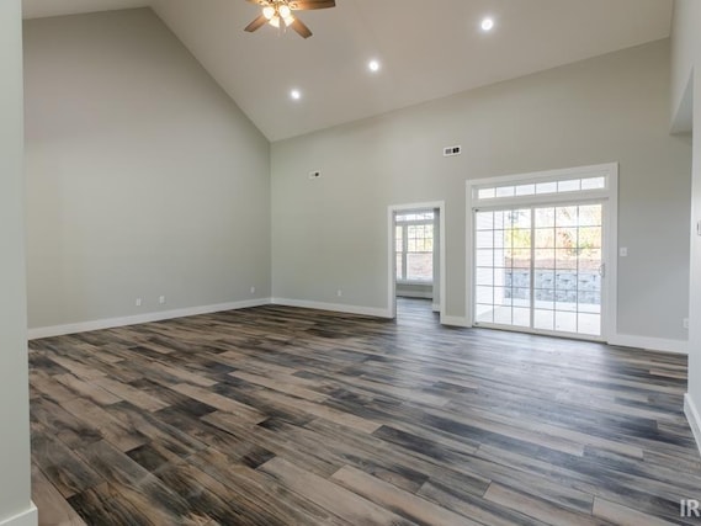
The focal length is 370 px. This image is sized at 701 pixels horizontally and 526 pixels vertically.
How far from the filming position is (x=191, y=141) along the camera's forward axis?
7383mm

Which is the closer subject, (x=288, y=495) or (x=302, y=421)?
(x=288, y=495)

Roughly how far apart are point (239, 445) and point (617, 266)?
5.09 meters

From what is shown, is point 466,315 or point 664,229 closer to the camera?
point 664,229

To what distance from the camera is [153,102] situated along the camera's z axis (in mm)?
6816

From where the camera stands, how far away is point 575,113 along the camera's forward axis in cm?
518

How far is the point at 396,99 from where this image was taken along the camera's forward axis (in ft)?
22.1

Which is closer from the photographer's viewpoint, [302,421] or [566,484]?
[566,484]

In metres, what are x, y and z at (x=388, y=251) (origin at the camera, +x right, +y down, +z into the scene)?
(0.73, -0.21, 7.16)

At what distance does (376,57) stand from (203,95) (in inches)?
145

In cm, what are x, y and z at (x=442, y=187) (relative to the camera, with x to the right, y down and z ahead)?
(160, -130, 645)

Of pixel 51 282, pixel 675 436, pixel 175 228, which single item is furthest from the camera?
pixel 175 228

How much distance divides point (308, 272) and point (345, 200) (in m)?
1.87

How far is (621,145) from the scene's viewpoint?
4896 mm

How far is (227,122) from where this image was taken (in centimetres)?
802

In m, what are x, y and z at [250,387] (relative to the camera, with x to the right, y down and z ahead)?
(-0.95, 1.18, 3.56)

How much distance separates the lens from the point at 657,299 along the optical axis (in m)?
4.75

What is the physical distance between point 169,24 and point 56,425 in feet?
23.2

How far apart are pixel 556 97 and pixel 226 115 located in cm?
625

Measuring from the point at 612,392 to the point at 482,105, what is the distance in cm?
452

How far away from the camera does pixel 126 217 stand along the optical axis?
21.3ft

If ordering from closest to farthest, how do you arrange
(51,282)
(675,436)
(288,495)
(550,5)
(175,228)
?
1. (288,495)
2. (675,436)
3. (550,5)
4. (51,282)
5. (175,228)

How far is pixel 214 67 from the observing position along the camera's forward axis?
296 inches
